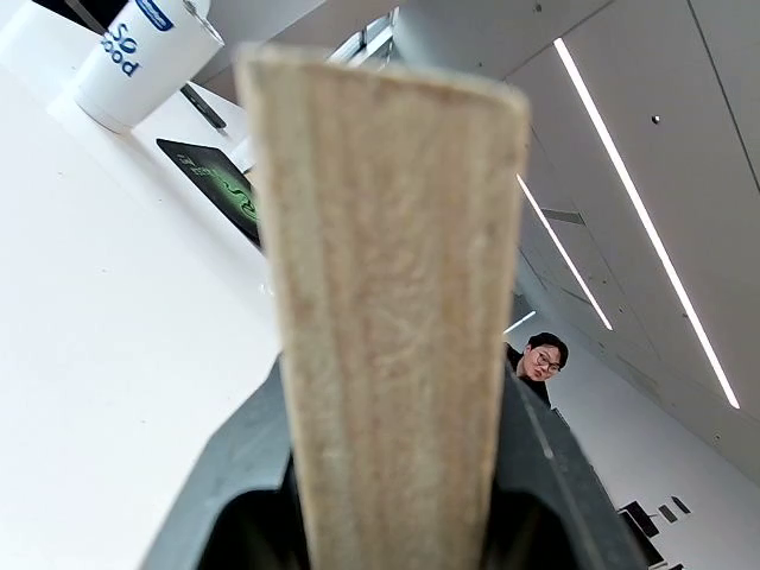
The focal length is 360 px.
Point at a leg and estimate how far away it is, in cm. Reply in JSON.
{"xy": [380, 298], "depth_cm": 4.8}
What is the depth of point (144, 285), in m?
0.305
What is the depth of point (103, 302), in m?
0.258
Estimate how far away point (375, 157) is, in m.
0.043
